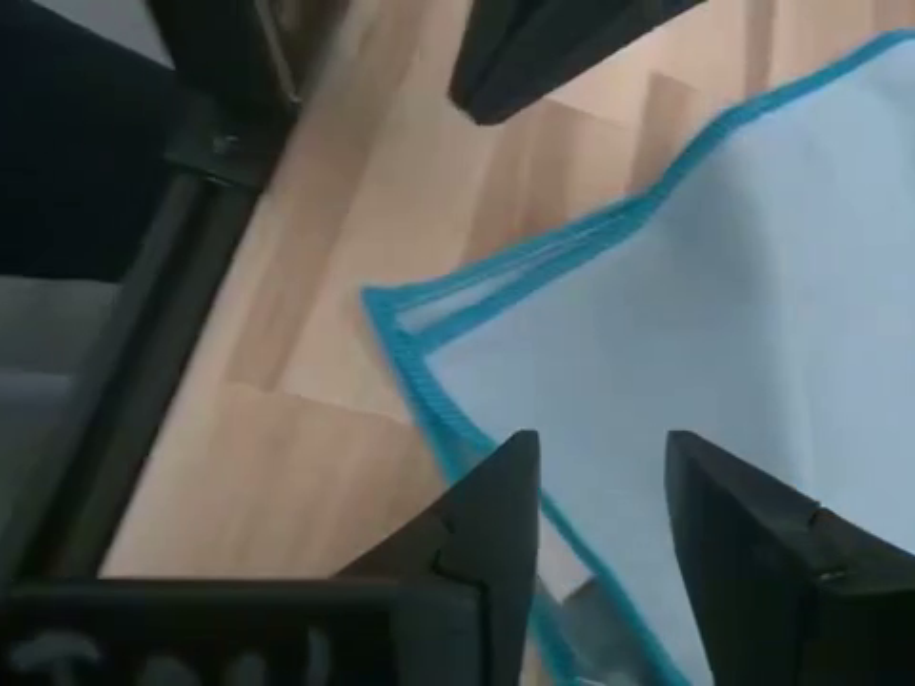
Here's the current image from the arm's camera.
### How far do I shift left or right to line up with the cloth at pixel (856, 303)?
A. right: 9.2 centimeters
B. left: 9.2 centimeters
A

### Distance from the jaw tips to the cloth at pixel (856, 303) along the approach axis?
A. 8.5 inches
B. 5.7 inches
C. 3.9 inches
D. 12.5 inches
C

